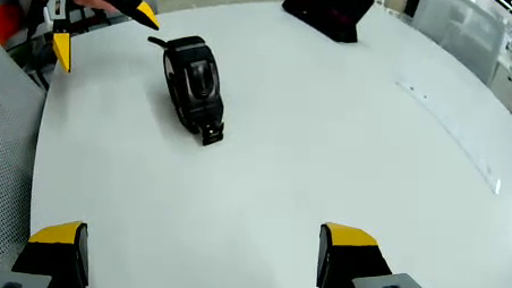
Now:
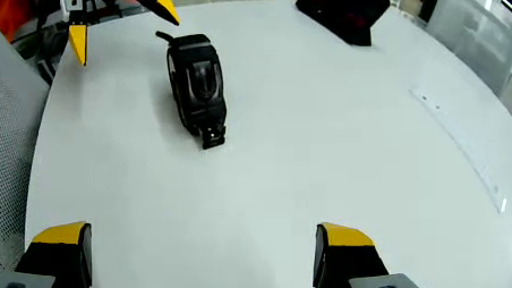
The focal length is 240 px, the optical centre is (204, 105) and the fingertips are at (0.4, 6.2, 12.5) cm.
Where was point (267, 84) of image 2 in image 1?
[260, 83]
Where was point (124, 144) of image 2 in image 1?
[123, 145]
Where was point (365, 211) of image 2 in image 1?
[362, 207]
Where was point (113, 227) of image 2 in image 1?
[110, 229]
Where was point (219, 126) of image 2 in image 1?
[217, 123]
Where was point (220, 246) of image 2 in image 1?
[219, 246]
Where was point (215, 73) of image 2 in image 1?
[212, 71]
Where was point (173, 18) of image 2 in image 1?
[154, 25]
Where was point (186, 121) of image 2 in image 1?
[185, 120]
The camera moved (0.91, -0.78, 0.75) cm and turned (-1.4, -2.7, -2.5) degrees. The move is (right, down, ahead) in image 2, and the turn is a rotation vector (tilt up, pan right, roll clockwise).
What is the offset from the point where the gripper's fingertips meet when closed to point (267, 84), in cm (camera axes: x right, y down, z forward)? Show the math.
Match in image 1: (260, 83)
Lens distortion: small
Without the rotation = (260, 83) rotated by (1.4, 2.7, 2.5) degrees = (273, 80)
Parallax in x = 273 − 267 = 6 px, too small to triangulate
Estimated depth ≈ 31.9 cm
Right of the camera ≈ 8.6 cm
Down from the camera ≈ -2.9 cm
From the fingertips = (right, down, depth) − fingertips = (8.6, -2.9, 31.9) − (0.4, 6.2, 12.5) = (8.2, -9.1, 19.4) cm
Between the fingers? no
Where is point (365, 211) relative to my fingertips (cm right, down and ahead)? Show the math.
Match in image 1: (362, 207)
Lens distortion: too large to triangulate
Estimated depth ≈ 17.0 cm
Right of the camera ≈ 14.9 cm
Down from the camera ≈ 9.8 cm
From the fingertips = (right, down, depth) − fingertips = (14.9, 9.8, 17.0) − (0.4, 6.2, 12.5) = (14.5, 3.6, 4.5) cm
Between the fingers? no
